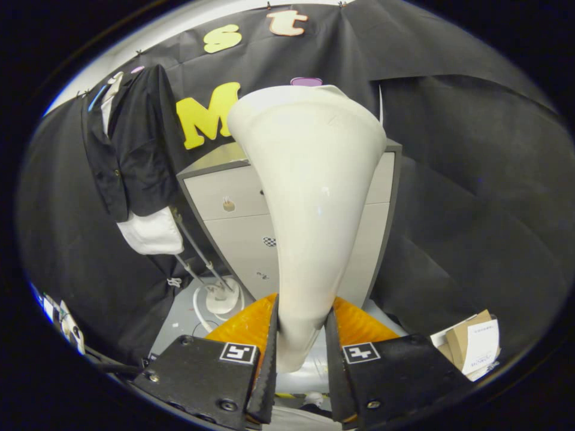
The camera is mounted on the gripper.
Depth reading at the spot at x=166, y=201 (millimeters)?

It's roughly 493mm from the lens.

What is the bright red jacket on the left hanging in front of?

The jacket is dark, not red; it hangs in front of black sheeting.

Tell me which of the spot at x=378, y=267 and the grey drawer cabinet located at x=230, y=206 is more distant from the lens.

It would be the spot at x=378, y=267.

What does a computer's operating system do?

It manages the computer's hardware and lets other programs run on it.

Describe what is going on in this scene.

A gripper with black and orange fingers is holding a tall, glossy white object that widens toward the top. Behind it are a set of drawers, a dark jacket hanging up, and black sheeting decorated with colourful letters. Some papers or cardboard lie off to the right.

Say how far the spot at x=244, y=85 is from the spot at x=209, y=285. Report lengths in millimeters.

Around 1268mm, point to point.

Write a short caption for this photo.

Gripper holding a flared white object

